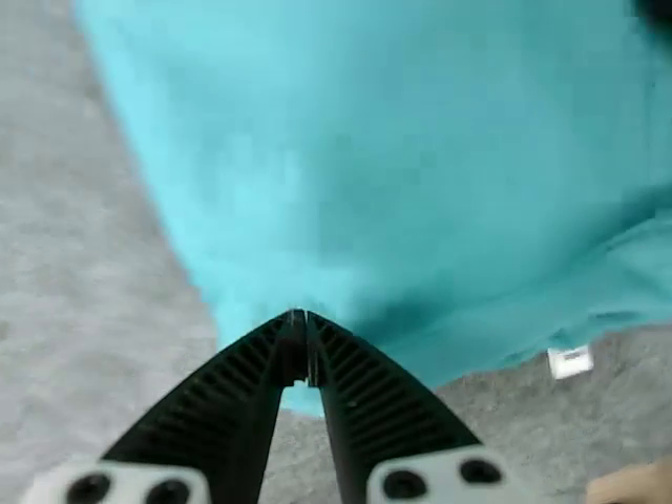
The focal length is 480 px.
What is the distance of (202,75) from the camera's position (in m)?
0.153

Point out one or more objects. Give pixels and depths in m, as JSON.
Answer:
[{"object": "teal shirt", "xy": [399, 158], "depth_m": 0.154}]

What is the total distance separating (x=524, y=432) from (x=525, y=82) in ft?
0.446

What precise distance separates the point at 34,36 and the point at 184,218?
7.8cm

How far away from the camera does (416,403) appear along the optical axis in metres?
0.094

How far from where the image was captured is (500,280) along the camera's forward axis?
6.31 inches

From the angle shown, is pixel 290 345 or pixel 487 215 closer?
pixel 290 345

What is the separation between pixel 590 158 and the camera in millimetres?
151

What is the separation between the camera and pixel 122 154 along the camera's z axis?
0.538ft

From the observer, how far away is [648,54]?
0.143m

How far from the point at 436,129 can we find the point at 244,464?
0.369 feet

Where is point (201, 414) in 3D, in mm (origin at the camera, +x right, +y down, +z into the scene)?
(-23, 32, 92)

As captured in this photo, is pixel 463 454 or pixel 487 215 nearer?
pixel 463 454

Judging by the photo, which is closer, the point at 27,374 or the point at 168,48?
the point at 168,48

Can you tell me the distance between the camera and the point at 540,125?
0.150 meters

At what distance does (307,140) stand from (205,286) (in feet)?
0.212

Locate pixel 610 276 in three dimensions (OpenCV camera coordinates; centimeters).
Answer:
(9.4, 1.0, 15.7)

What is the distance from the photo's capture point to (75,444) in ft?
0.643
